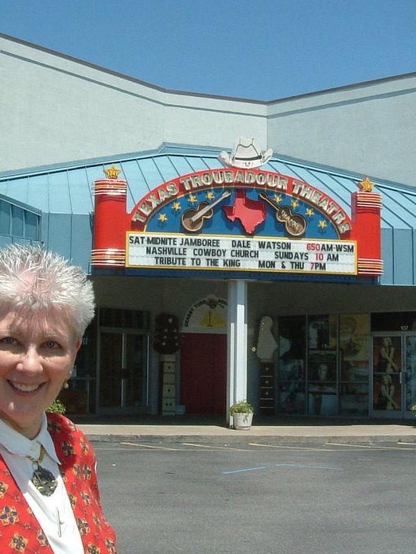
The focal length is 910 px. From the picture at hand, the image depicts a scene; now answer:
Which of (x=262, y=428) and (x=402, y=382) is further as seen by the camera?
(x=402, y=382)

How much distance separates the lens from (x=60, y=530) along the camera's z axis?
2.74m

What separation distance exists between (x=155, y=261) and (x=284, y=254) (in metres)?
3.31

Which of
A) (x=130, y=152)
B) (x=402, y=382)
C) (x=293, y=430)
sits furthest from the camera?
(x=130, y=152)

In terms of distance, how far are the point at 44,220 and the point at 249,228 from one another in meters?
5.21

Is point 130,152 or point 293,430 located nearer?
point 293,430

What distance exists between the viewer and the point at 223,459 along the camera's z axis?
17.2 m

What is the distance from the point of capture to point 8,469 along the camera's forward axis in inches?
106

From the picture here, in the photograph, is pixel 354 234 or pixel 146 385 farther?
pixel 146 385

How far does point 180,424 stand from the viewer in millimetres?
24891

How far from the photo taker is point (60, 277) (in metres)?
2.91

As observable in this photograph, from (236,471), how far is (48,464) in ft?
41.7

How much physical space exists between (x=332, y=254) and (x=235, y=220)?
265 centimetres

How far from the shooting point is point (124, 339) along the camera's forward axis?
28.0m

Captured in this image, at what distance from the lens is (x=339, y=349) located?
29040mm

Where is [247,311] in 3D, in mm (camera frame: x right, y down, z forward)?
(1272, 1095, 29305)

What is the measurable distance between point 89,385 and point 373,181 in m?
12.5

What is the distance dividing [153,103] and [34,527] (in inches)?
1255

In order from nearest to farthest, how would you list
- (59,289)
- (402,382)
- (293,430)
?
(59,289) → (293,430) → (402,382)

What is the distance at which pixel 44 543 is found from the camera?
2650mm

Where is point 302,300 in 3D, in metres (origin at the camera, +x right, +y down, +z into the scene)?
(3.07, 0.77, 29.73)

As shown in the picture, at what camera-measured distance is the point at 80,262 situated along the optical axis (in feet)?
76.5

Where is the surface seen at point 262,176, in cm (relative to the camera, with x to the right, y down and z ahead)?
(139, -257, 2345)
